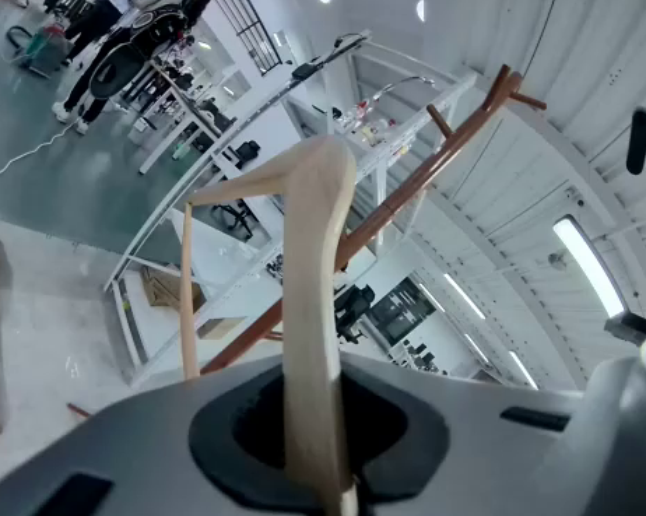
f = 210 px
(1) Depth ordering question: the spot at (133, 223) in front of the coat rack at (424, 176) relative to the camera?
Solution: No
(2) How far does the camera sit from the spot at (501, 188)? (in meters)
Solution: ~1.916 m
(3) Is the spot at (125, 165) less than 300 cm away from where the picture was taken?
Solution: Yes
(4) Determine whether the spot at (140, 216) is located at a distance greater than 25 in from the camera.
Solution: Yes
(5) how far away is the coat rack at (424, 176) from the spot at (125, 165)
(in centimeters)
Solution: ~225.0 cm
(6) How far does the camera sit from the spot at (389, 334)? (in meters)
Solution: ~4.132 m
